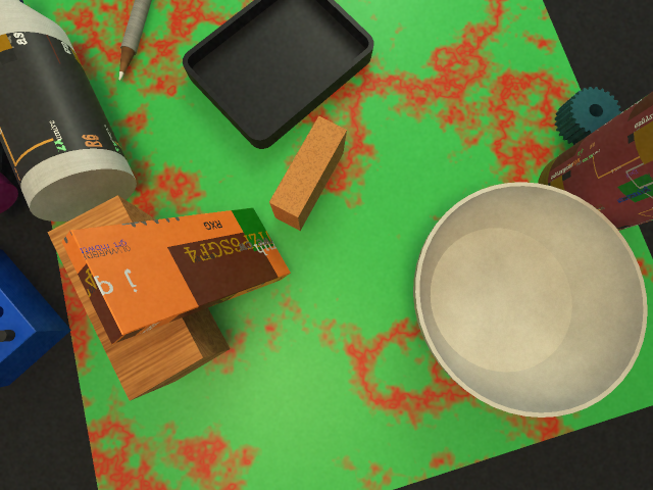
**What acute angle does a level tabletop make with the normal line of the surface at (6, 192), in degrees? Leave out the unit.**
0

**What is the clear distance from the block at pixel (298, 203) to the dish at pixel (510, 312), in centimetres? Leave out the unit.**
7.9

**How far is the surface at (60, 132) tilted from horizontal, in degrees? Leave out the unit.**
22

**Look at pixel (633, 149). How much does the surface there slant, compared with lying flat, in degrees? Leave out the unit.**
90

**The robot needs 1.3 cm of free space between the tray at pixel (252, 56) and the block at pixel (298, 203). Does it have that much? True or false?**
True

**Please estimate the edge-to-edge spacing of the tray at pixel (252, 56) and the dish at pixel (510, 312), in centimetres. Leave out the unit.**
13.0

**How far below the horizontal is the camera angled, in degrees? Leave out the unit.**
80

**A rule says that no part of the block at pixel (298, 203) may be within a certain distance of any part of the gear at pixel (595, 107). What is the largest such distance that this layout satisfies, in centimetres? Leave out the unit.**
16.9

